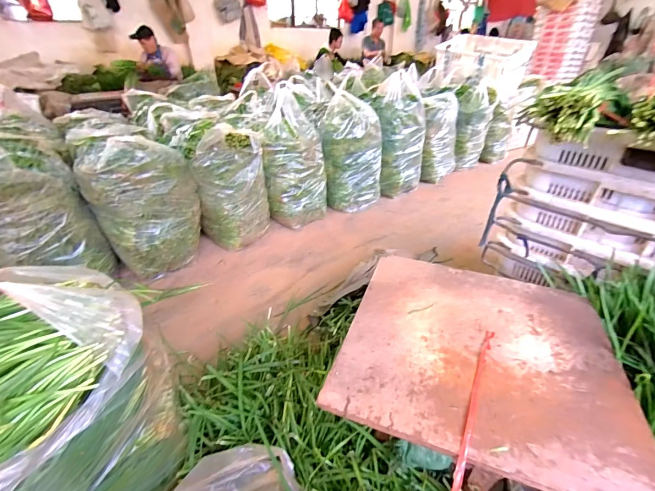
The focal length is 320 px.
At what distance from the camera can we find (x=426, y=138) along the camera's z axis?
1880 millimetres

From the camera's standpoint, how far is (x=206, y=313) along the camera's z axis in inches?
44.58

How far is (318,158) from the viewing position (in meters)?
1.547

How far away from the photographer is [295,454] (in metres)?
0.627

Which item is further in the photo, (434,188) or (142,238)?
(434,188)

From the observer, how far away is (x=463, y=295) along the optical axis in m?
0.668

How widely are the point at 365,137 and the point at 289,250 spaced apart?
669mm

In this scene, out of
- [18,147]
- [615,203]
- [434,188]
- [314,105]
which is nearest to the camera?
[615,203]

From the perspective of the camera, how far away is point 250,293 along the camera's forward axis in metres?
1.203

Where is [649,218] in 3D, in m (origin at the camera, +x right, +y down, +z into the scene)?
(0.642, -0.053, 0.645)

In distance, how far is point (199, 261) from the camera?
1.398 metres

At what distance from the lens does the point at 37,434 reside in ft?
1.201

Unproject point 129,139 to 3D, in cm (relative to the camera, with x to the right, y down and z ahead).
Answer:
(-72.9, -39.0, 119.2)

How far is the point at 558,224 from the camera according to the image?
0.773 m

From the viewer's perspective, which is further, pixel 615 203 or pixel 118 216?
pixel 118 216

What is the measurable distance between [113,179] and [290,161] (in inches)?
26.75

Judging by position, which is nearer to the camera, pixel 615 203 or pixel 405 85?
pixel 615 203

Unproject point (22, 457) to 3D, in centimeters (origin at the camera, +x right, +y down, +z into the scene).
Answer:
(-33.0, 23.0, 35.1)

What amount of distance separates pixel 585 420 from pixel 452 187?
167.3 cm

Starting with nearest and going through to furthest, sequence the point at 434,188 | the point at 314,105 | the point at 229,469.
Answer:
the point at 229,469 → the point at 314,105 → the point at 434,188

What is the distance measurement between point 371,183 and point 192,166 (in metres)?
0.884

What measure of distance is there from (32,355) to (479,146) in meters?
2.373

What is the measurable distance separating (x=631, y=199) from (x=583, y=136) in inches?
8.35
